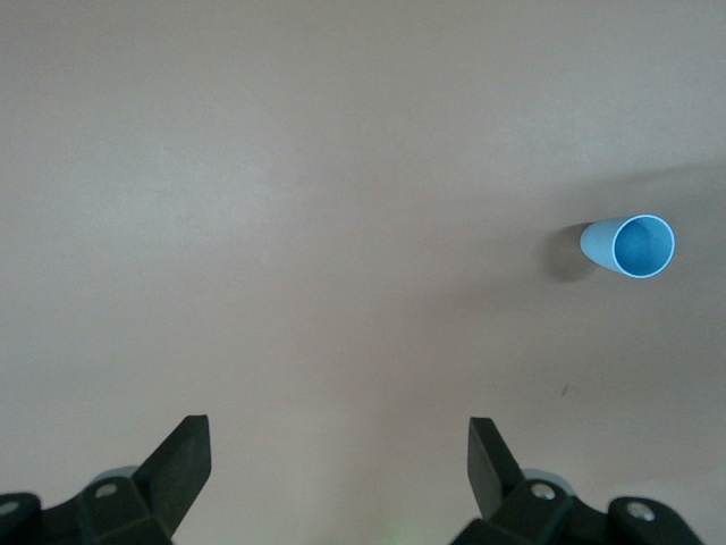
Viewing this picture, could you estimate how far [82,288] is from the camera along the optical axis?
0.627m

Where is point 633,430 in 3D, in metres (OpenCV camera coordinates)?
(0.421, 0.242, 0.687)

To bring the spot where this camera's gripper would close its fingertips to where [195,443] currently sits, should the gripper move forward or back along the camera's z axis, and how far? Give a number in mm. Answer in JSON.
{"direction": "back", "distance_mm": 24}

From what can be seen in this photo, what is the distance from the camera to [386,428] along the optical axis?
67.4 cm

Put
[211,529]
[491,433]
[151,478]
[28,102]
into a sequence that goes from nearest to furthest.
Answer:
[151,478], [491,433], [28,102], [211,529]

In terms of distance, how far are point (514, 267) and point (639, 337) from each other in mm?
227

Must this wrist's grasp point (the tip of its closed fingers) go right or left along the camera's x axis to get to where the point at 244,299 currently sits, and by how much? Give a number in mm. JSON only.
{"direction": "left", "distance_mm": 166}

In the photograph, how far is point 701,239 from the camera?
0.643 m

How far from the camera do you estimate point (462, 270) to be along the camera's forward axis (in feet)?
2.099

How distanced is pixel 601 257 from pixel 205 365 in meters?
0.578

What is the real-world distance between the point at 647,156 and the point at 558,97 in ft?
0.510

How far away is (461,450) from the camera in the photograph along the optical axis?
2.240ft

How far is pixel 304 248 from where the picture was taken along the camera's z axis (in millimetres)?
628

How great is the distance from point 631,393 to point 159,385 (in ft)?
2.366

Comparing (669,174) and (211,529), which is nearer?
(669,174)

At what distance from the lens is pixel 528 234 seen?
0.634m

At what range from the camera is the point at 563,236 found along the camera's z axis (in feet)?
2.088

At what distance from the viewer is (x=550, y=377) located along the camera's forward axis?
669mm

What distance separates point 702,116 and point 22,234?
97.4 cm

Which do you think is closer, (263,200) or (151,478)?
(151,478)

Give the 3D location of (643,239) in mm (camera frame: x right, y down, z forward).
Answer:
(377, -52, 593)

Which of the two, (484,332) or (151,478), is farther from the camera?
(484,332)

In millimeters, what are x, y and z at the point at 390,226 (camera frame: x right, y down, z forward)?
(34, -72, 627)

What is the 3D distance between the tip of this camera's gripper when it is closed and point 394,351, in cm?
49.6

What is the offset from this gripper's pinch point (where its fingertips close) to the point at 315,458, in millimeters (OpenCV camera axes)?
(-68, 217, 513)

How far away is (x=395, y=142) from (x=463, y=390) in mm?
378

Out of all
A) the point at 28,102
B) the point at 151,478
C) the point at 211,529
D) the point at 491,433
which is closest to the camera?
the point at 151,478
